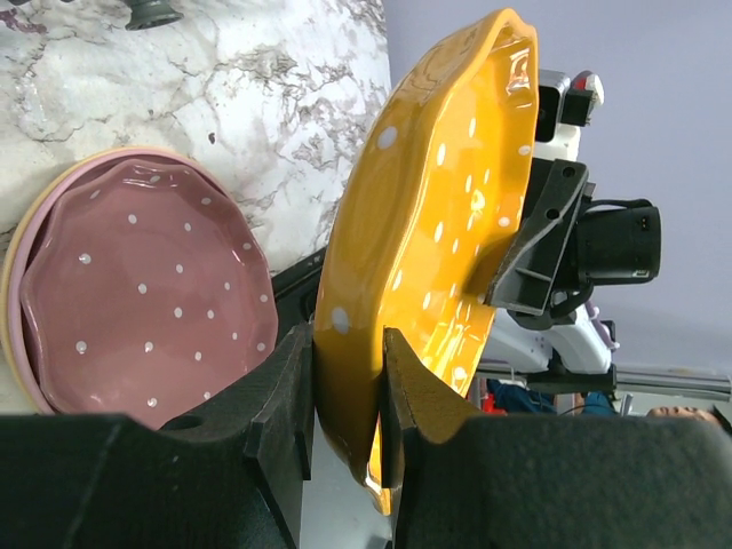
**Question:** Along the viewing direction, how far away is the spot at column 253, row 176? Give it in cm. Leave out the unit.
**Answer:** 42.6

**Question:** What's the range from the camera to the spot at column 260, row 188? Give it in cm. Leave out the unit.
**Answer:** 43.6

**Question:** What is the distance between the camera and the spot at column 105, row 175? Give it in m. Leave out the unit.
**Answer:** 0.253

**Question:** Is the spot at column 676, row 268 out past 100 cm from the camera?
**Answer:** no

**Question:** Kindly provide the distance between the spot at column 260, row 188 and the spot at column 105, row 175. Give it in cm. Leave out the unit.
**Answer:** 19.1

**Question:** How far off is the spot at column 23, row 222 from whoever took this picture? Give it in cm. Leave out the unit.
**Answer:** 22.0

